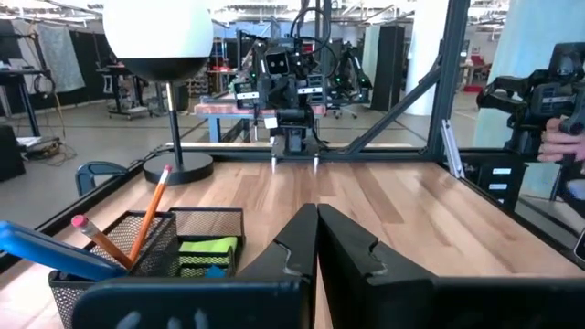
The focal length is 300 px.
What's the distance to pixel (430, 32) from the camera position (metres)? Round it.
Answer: 4.65 m.
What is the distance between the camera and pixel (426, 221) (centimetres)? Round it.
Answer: 51 cm.
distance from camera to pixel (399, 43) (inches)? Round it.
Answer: 188 in.
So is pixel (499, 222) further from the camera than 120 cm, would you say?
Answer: Nope.
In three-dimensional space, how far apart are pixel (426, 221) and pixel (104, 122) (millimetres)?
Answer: 5604 mm.
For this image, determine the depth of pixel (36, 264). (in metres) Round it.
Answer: 0.40 m.
